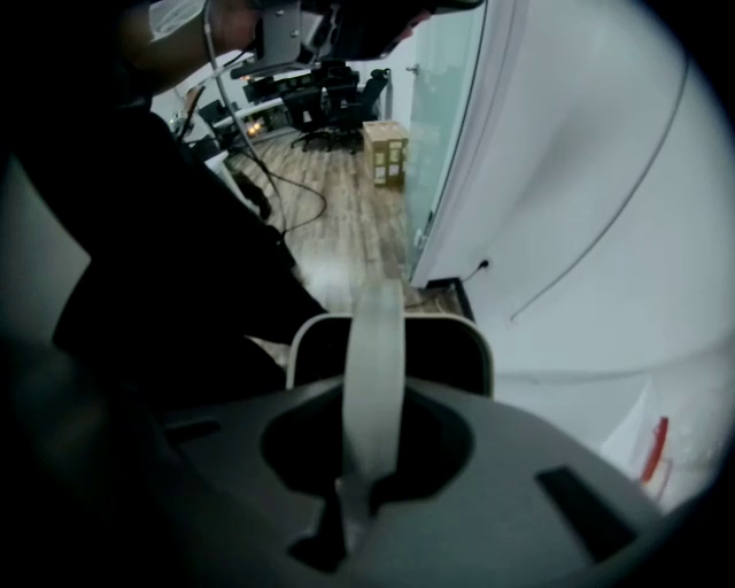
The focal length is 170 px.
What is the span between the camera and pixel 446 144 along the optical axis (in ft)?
1.345

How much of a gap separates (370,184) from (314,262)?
0.975 metres

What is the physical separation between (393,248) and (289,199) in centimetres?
115.8

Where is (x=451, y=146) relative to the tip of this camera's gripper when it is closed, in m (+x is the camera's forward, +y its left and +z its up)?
(0.268, -0.238, 0.452)

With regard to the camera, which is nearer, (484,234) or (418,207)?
(484,234)

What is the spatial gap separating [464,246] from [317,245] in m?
0.962

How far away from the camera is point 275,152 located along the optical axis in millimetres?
2135

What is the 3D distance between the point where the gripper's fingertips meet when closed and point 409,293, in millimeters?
951

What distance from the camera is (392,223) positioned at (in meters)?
1.271

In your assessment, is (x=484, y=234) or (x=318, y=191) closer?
(x=484, y=234)

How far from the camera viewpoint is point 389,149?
47.33 inches

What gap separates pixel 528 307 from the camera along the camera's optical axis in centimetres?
48.4

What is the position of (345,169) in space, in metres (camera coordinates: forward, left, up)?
(1.669, 0.261, 1.317)

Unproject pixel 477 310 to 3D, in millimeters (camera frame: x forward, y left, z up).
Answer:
(820, -566, -110)

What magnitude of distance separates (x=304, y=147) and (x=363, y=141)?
0.832m

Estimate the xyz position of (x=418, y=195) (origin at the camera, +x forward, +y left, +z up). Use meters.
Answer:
(0.818, -0.257, 0.487)

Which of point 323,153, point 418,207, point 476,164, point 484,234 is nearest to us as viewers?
point 476,164

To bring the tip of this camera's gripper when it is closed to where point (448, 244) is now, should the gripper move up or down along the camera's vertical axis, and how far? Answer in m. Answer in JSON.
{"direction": "up", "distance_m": 0.244}

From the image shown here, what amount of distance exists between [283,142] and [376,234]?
2853mm

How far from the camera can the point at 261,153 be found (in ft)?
7.252

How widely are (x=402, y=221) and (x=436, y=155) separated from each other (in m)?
0.778

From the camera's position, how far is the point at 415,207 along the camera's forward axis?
0.895 metres

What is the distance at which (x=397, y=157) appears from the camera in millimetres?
1270

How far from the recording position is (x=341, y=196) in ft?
4.744

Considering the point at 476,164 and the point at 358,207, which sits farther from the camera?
the point at 358,207

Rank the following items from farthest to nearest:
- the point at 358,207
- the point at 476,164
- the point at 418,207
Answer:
the point at 358,207 → the point at 418,207 → the point at 476,164

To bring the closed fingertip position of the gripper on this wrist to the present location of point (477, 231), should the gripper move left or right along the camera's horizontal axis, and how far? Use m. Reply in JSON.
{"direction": "right", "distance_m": 0.437}
